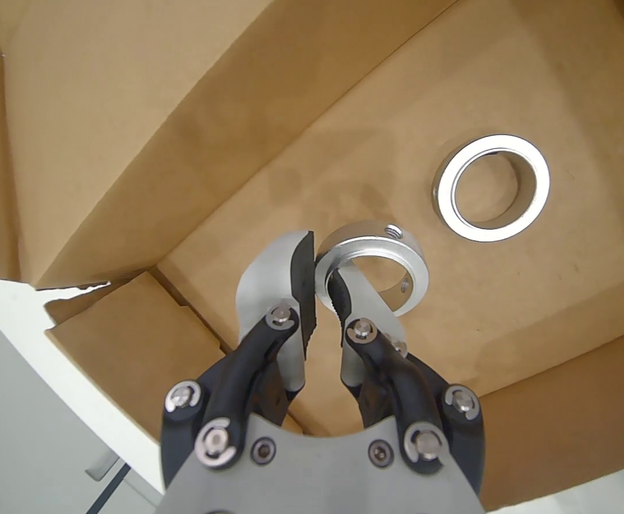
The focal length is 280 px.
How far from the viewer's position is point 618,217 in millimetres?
125

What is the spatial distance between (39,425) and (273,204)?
602mm

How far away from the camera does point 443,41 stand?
4.72 inches

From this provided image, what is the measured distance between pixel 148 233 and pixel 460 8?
188mm

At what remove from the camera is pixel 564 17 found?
4.12 inches

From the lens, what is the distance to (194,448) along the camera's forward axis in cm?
6.2

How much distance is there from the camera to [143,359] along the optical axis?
16.5cm

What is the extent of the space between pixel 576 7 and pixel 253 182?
0.572ft

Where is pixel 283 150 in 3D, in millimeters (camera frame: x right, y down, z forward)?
(-16, -59, 152)

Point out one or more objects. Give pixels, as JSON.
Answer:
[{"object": "ring collar", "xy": [377, 251]}]

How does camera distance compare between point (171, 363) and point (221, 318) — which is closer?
point (171, 363)

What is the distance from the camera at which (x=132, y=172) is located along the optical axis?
10.8 centimetres

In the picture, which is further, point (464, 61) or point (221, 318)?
point (221, 318)

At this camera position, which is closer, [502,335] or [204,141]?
[204,141]

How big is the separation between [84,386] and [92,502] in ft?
1.19

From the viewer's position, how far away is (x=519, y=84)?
11.8 cm

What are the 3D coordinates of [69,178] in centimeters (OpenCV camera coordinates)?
(-10.9, -3.5, 12.2)

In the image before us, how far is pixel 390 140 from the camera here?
139 mm
